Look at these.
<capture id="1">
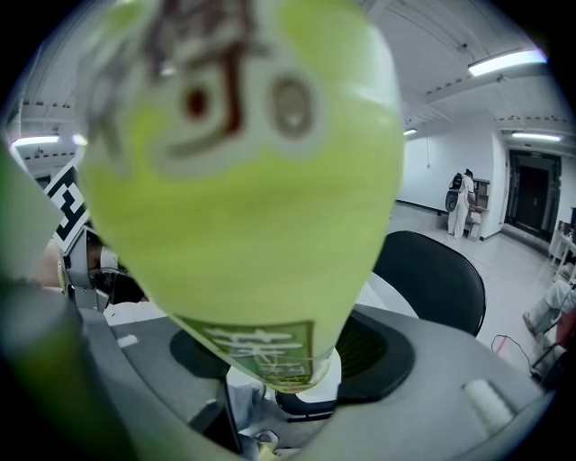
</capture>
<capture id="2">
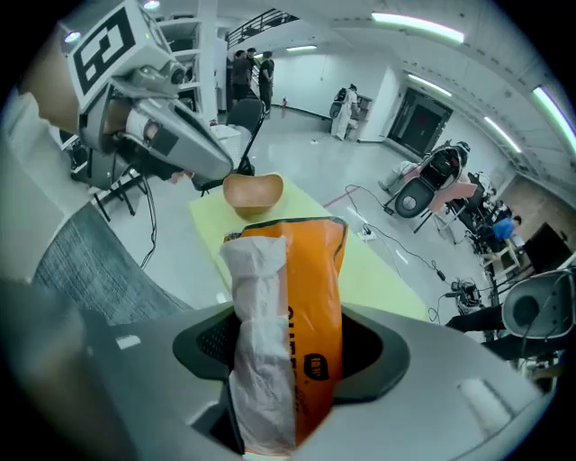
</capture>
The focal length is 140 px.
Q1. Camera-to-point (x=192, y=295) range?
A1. Point (x=192, y=295) sits about 72 cm away.

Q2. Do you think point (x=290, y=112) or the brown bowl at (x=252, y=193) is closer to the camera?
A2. The brown bowl at (x=252, y=193) sits closer.

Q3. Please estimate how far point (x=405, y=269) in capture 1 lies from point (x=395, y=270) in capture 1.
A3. Best guess: 4 cm.

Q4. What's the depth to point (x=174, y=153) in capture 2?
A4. Point (x=174, y=153) in capture 2 sits about 8 cm away.

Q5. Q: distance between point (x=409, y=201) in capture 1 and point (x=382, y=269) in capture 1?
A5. It's about 495 cm.

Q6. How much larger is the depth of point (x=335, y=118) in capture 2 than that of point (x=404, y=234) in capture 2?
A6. My estimate is 140 cm.

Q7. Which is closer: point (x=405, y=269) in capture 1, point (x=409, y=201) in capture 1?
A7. Point (x=405, y=269) in capture 1 is nearer the lens.

